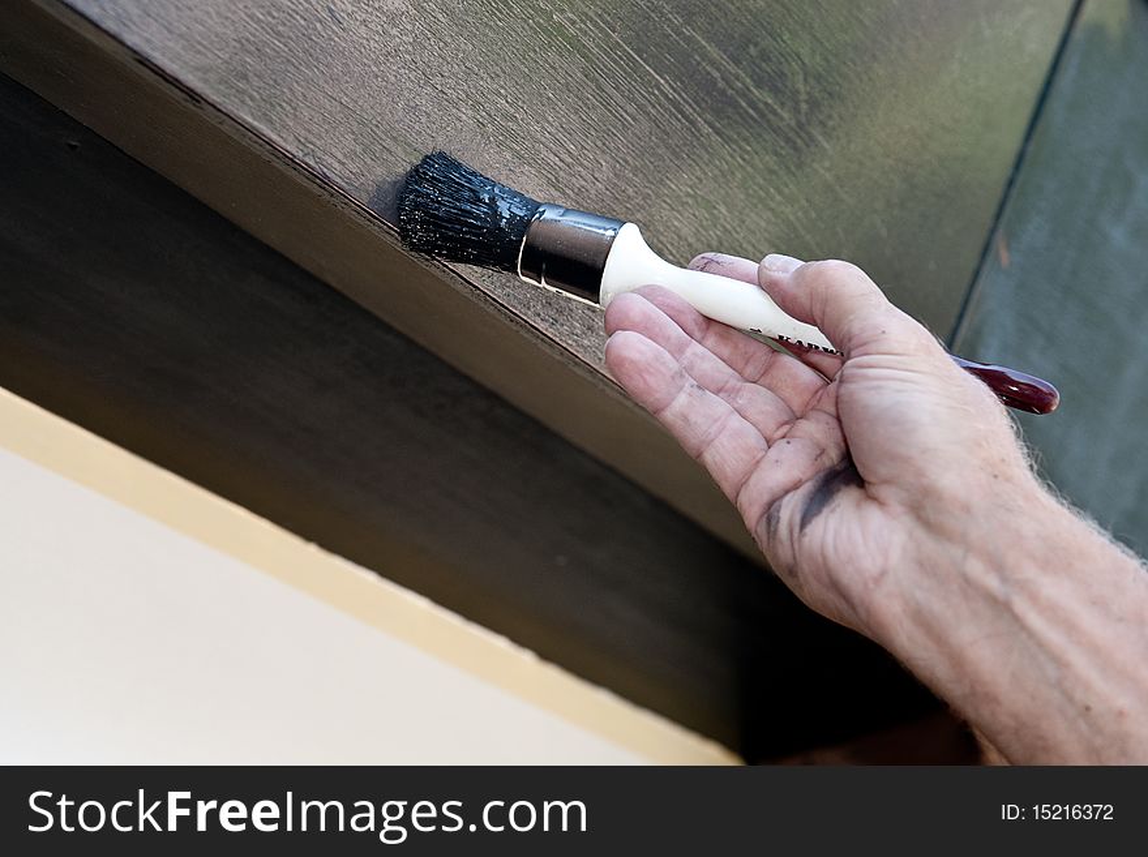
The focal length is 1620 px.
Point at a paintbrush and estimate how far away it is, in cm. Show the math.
Pixel: (607, 261)
Edges: (398, 198), (1056, 402)
Size in pixels = sqrt((1056 - 398)**2 + (402 - 198)**2) = 689 px
True size ~ 25.5 cm
Depth = focal length * true size / size in pixels = 1620 * 25.5 / 689 = 60.0 cm
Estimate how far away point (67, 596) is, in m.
0.656
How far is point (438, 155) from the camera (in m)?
0.601
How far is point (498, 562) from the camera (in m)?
0.804
